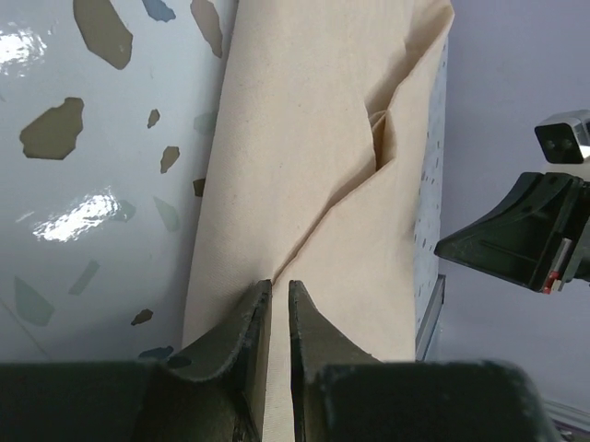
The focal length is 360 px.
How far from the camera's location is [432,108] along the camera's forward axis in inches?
17.63

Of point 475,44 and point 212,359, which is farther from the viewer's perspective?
point 475,44

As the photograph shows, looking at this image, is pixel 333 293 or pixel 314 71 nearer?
pixel 314 71

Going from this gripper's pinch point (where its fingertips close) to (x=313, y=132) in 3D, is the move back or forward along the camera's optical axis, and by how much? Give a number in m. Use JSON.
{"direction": "forward", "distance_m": 0.031}

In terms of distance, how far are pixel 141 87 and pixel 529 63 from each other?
20.48 inches

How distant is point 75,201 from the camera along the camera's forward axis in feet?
0.316

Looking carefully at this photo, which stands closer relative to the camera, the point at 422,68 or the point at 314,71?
the point at 314,71

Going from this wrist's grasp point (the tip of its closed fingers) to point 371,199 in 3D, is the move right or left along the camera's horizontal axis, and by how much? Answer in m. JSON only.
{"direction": "right", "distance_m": 0.054}

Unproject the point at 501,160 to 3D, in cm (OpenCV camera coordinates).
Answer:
(30.4, -9.6, 53.9)

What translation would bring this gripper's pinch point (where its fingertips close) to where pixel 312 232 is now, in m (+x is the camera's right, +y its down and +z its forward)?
(0.014, -0.020, 0.038)

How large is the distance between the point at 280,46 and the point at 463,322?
767 mm

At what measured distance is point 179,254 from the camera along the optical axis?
13.1 centimetres

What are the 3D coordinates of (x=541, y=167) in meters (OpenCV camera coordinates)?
(0.351, -0.083, 0.518)

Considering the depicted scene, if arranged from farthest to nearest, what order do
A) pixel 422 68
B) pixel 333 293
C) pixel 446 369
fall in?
1. pixel 422 68
2. pixel 333 293
3. pixel 446 369

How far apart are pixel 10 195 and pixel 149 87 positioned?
4.9cm

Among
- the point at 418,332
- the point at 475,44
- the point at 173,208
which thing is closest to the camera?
the point at 173,208

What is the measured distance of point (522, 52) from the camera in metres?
0.457

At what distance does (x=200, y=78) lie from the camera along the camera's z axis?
12.7 cm

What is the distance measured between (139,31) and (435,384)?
4.63 inches

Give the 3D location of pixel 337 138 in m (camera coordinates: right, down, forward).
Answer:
(0.020, -0.047, 0.199)

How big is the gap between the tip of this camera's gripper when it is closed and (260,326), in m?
0.054

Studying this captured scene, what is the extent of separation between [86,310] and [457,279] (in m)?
0.717

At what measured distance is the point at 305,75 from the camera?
166mm

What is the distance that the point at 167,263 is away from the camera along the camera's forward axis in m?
0.126

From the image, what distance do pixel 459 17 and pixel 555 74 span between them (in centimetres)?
14.2

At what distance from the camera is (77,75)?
0.092 metres

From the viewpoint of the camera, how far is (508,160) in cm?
53.5
